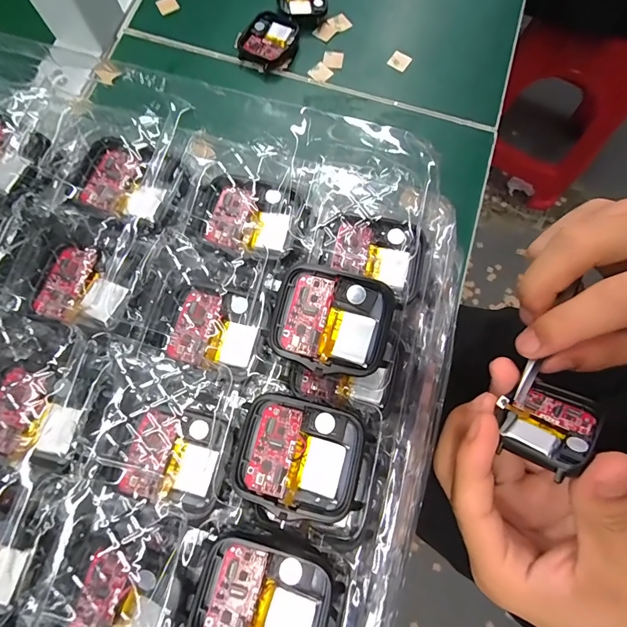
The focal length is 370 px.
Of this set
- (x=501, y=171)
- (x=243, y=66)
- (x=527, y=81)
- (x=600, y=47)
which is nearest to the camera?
(x=243, y=66)

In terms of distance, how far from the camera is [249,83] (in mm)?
287

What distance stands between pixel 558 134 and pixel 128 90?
1.361 metres

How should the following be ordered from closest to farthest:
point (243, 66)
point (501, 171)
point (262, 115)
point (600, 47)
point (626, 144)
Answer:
point (262, 115) < point (243, 66) < point (600, 47) < point (501, 171) < point (626, 144)

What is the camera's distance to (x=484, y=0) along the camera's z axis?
13.20 inches

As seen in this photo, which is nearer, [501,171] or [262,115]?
[262,115]

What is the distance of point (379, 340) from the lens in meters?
0.143

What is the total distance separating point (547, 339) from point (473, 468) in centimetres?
6.6

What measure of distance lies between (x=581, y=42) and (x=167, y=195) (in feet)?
3.044

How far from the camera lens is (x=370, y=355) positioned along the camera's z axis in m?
0.141

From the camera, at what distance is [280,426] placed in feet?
0.449

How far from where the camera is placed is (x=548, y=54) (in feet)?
2.491

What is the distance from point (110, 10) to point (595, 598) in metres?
0.453

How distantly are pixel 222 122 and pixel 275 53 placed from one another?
0.162 m

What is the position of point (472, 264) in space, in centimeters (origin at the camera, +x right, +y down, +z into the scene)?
(44.5, -13.6, 104.4)

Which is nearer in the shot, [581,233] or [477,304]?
[581,233]

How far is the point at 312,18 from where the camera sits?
0.291 metres

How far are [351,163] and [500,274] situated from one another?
1.013 metres

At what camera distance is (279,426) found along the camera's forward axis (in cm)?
13.7

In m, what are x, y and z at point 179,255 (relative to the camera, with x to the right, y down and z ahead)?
(-0.057, -0.025, 0.158)

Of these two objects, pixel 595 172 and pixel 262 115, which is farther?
pixel 595 172

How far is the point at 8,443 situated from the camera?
0.143 metres

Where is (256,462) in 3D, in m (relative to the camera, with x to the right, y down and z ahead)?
(-0.020, 0.053, 0.133)
